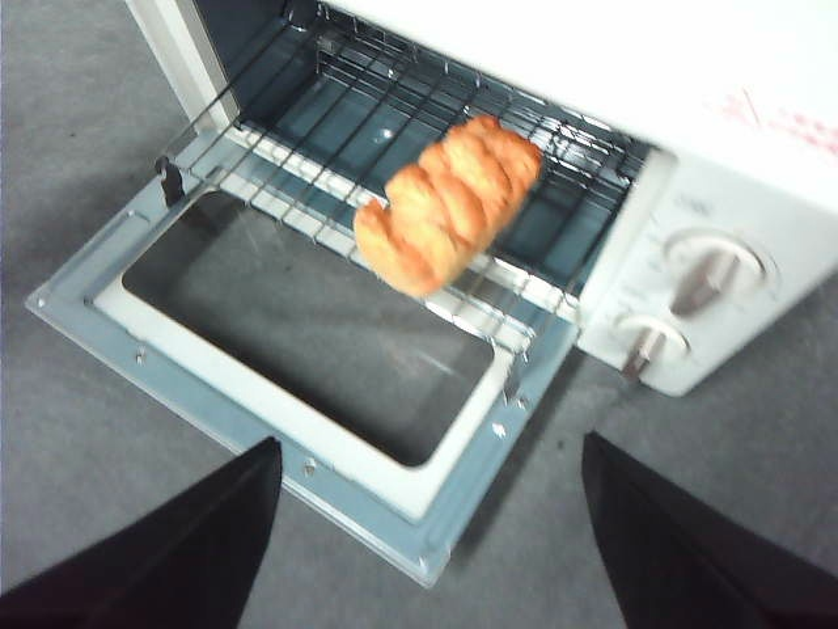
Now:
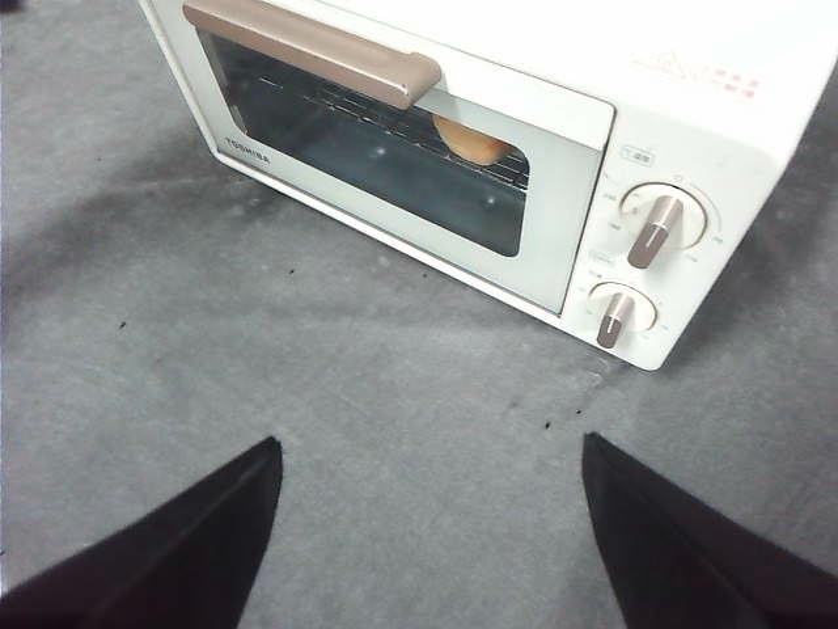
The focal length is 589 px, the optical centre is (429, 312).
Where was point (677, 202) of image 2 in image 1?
[733, 258]
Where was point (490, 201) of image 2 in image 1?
hidden
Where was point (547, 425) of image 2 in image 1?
[560, 444]
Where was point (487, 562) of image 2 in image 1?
[498, 594]
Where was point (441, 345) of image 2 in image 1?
[450, 356]
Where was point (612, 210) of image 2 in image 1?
[654, 251]
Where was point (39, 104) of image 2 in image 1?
[4, 66]
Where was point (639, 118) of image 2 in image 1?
[701, 167]
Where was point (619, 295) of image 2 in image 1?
[650, 330]
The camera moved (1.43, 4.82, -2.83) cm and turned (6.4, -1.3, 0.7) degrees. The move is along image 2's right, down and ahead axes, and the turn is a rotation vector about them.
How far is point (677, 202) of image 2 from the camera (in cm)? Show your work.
Same point in image 1: (733, 258)
Lens distortion: small
Without the rotation = (733, 258) rotated by (-6.4, 1.3, -0.7) degrees = (748, 320)
Disparity in y = 320 - 202 = 118 px
Pixels from centre = 320 - 312 = 8 px
Depth = (focal length * move down - pixels from centre * move ahead) / disparity = (589 * 4.82 - 8 * (-2.83)) / 118 = (2838.98 - (-22.64)) / 118 = 2861.62 / 118 = 24.3 cm
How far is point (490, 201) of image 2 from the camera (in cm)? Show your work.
Same point in image 1: hidden, so can't triangulate
Depth: about 44.7 cm
